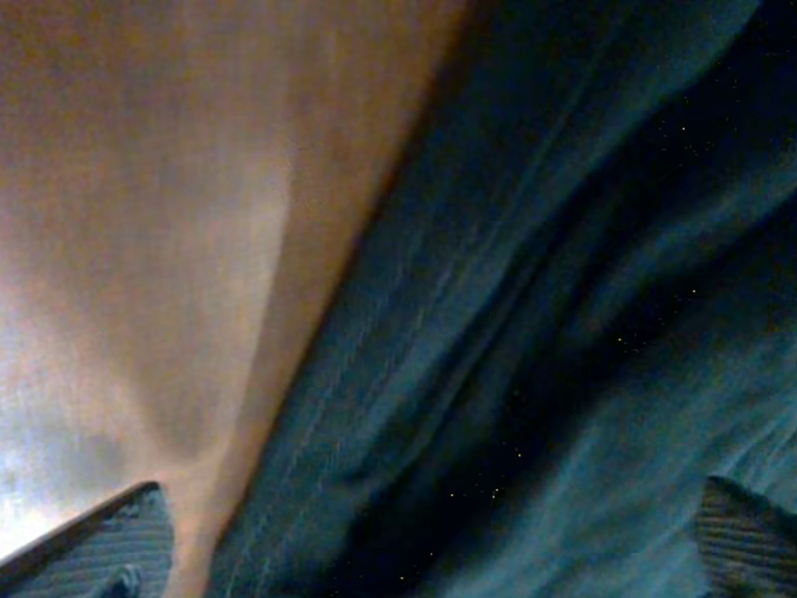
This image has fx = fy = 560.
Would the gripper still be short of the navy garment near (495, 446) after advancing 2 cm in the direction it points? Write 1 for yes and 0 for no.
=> 1
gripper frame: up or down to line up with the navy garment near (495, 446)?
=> Down
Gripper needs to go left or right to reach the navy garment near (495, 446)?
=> Right
